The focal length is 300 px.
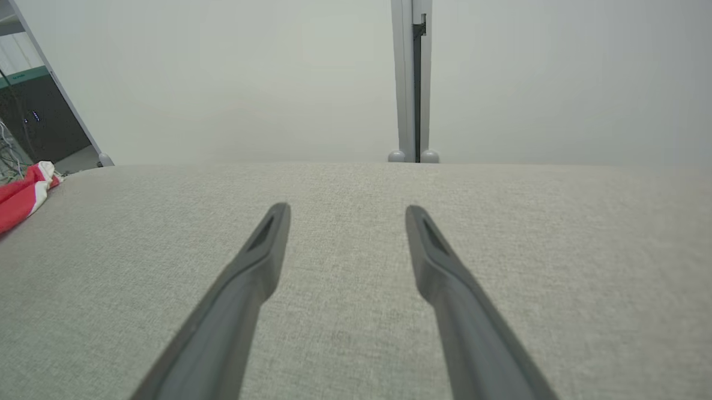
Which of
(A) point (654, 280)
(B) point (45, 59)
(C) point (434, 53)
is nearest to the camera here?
(A) point (654, 280)

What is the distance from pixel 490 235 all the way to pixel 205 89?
0.72 m

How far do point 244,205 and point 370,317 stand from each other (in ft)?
0.63

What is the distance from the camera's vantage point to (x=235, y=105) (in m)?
0.69

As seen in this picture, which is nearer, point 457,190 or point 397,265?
point 397,265

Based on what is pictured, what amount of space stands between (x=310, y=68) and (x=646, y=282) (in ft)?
1.96

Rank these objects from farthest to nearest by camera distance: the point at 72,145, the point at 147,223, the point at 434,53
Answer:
1. the point at 72,145
2. the point at 434,53
3. the point at 147,223

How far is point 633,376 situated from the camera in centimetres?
13.6

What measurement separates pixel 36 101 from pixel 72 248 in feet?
6.57

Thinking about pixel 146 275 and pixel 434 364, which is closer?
pixel 434 364

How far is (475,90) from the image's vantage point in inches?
21.28

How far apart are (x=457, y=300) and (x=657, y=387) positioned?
0.15 meters

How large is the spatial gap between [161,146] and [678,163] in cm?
119.6

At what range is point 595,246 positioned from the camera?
20.6 cm

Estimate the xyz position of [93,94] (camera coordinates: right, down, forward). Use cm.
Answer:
(-74.5, -30.0, 79.1)

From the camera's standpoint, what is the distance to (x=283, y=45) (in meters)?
0.58

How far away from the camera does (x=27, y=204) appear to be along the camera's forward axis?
14.67 inches

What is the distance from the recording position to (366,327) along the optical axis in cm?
17.3

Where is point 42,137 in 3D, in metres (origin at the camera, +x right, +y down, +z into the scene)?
(-1.752, -0.352, 1.529)

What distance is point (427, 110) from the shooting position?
58.6cm

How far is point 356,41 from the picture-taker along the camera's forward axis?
545mm

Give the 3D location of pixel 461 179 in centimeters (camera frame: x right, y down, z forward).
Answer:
(11.2, -2.3, 31.3)

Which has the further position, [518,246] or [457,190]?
[457,190]
